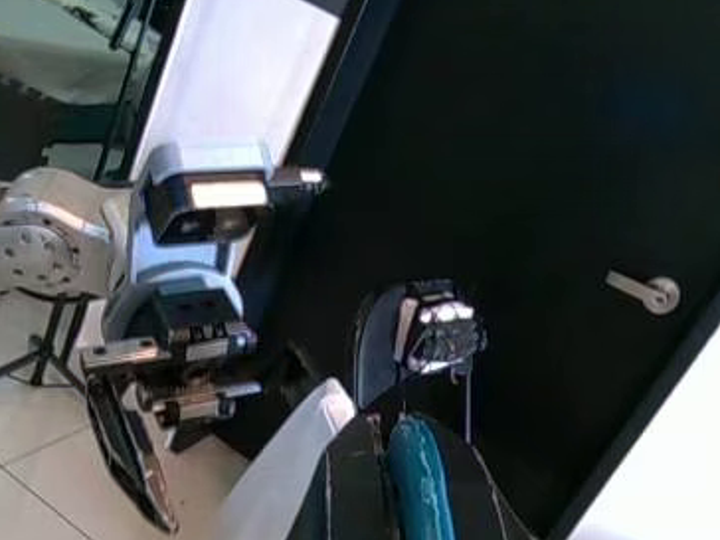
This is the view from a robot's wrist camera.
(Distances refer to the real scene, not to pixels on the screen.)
[request] How far from the spot at pixel (121, 222) is the spot at pixel (222, 18)?
[reply] 1.13 m
[request] Estimate the distance between the camera and the spot at pixel (222, 18).
[reply] 1.44 m
[request] Which is further into the scene, the spot at pixel (121, 222) or the spot at pixel (127, 450)?
[reply] the spot at pixel (121, 222)
[request] For this image, determine the depth of the spot at pixel (631, 273).
[reply] 1.29 m
[request] Is the spot at pixel (331, 97) in front of the spot at pixel (42, 293), as seen from the camera? Reply YES or NO.
[reply] NO
[request] Let me check the distance from the spot at pixel (598, 495) to the spot at pixel (631, 273).
[reply] 0.37 m
